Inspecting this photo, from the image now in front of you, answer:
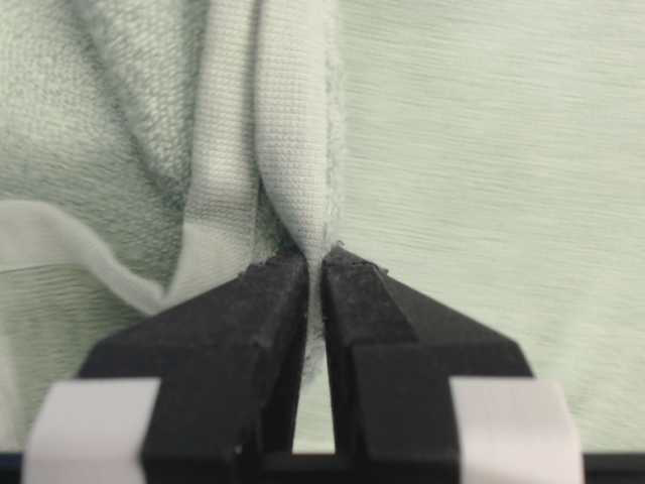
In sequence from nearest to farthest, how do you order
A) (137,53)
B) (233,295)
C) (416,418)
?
1. (416,418)
2. (233,295)
3. (137,53)

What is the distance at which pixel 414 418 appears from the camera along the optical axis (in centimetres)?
7.3

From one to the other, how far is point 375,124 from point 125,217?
0.258 feet

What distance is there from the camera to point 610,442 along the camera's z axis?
0.228 metres

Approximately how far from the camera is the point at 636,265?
0.723 ft

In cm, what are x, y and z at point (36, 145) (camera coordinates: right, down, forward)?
(-7.5, -2.5, 17.6)

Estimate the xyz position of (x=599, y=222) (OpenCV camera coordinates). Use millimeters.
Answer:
(97, -5, 215)

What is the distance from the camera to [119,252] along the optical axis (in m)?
0.181

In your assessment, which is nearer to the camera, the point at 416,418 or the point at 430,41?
the point at 416,418

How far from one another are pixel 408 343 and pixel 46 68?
137 millimetres

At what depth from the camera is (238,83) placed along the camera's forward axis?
0.157m

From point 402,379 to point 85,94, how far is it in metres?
0.135

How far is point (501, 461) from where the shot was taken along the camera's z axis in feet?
0.221

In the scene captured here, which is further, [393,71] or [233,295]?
[393,71]

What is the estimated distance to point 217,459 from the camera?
6.6 centimetres

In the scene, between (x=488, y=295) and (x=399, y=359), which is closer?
(x=399, y=359)

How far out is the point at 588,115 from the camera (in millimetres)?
205

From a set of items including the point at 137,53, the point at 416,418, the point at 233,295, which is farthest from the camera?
the point at 137,53

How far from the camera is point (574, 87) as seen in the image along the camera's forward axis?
0.202 m

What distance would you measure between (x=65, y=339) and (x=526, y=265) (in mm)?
150

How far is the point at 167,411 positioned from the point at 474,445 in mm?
34

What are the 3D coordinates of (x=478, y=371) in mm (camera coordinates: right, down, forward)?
(21, 17, 80)
